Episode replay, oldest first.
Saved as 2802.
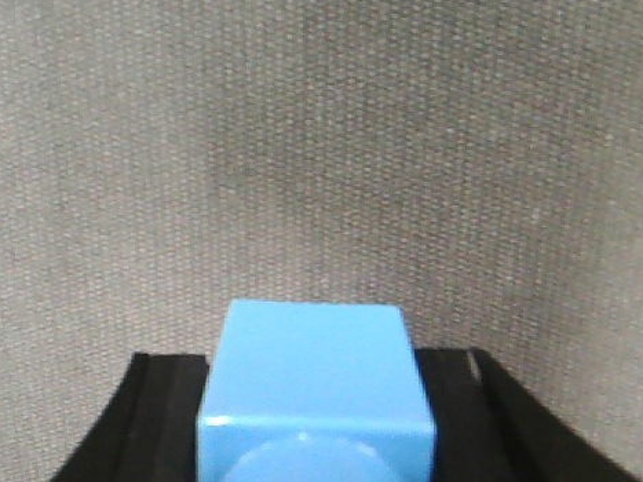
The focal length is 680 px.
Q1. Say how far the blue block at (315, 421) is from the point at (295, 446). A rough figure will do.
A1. It's about 4 mm.

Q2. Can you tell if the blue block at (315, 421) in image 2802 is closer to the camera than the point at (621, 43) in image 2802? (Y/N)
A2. Y

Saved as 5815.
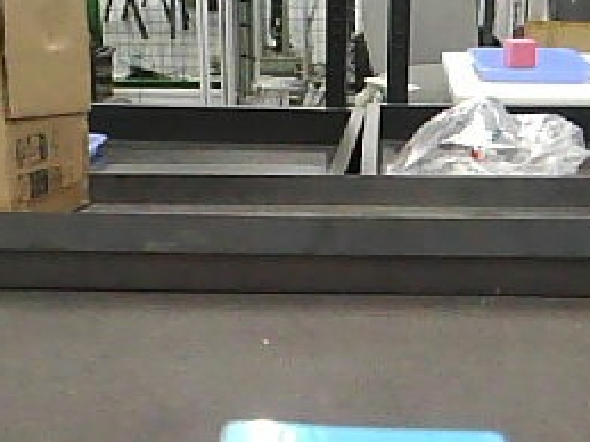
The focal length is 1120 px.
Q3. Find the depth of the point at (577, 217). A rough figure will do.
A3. I'd estimate 994 mm.

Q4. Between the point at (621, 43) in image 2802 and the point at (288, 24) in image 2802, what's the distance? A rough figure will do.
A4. It's about 77 mm.

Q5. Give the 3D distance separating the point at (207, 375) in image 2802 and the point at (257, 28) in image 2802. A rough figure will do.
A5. About 93 mm.

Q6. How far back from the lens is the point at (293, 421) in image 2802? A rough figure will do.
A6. It's roughly 82 mm from the lens.

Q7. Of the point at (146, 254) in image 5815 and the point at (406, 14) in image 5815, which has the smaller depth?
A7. The point at (146, 254) in image 5815 is the nearer one.

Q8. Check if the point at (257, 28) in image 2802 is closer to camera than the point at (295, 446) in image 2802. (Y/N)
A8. N

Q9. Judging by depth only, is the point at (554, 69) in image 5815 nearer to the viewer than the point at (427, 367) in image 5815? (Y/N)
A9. N

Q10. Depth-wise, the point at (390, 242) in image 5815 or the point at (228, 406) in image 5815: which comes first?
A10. Pretty sure it's the point at (228, 406) in image 5815.

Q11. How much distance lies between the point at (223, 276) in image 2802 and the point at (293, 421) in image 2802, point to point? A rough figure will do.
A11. My estimate is 101 mm.

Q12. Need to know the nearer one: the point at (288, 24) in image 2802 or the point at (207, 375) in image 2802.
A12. The closer one is the point at (207, 375) in image 2802.

